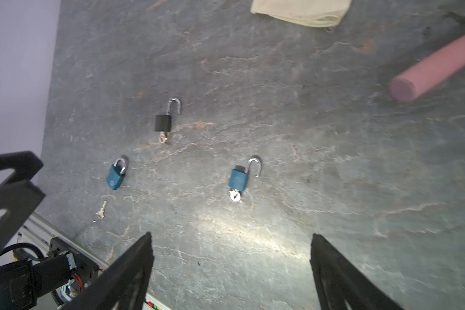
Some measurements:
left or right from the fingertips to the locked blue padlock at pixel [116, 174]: Left
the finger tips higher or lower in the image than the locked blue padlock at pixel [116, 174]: Lower
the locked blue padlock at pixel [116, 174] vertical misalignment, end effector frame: Down: 13.9 centimetres
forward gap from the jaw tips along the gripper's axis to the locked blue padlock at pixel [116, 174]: 24.7 centimetres
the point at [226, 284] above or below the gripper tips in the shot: Below
